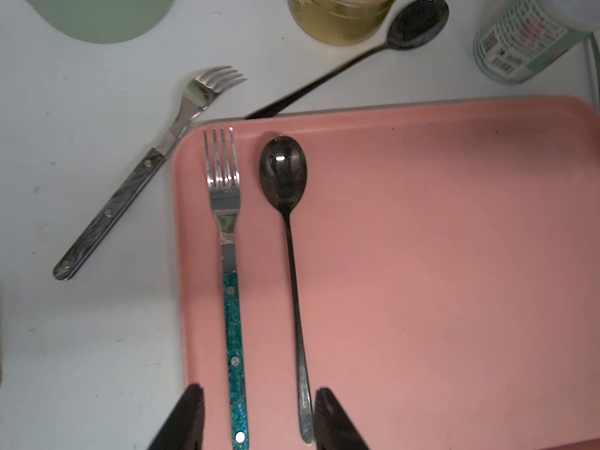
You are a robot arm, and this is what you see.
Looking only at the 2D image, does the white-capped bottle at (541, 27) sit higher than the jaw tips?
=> yes
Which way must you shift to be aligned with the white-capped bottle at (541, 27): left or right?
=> right
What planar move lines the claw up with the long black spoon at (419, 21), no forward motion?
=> 14 cm to the right, 13 cm up
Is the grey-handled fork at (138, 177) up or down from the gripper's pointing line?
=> up
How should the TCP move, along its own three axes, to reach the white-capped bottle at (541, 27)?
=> 21 cm to the right, 12 cm up, 20 cm forward
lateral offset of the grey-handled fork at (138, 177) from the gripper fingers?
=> 9 cm to the left
